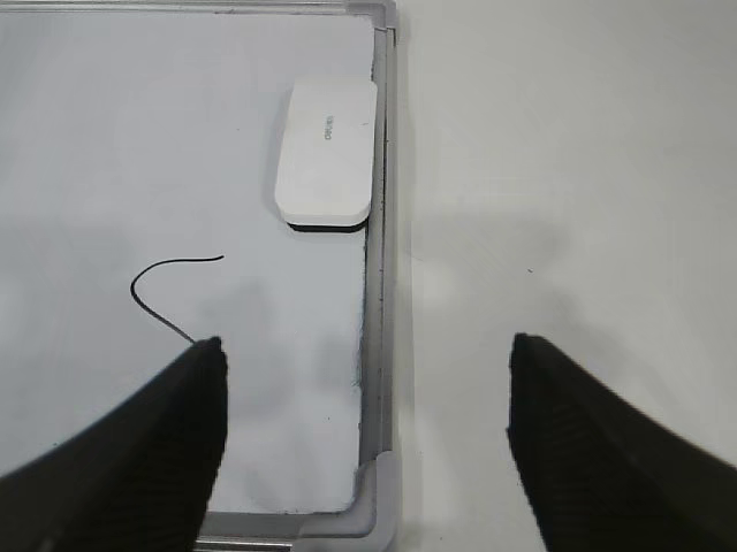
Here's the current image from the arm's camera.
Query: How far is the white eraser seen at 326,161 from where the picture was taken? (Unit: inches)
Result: 14.6 in
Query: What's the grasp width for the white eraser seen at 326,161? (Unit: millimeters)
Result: 61 mm
